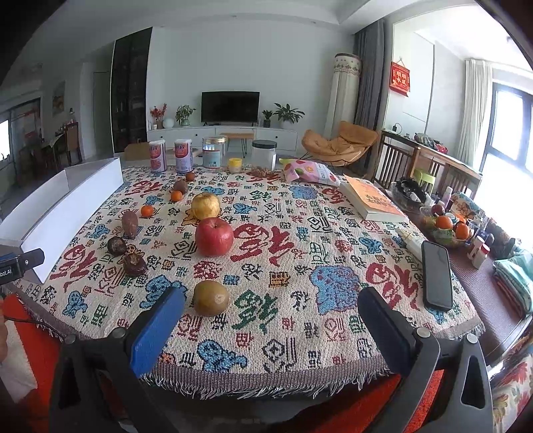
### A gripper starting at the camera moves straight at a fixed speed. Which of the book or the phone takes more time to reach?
the book

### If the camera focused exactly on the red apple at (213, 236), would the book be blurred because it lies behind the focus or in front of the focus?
behind the focus

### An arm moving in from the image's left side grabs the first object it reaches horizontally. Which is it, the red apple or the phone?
the red apple

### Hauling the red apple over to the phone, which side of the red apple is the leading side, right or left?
right

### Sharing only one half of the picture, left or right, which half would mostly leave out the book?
left

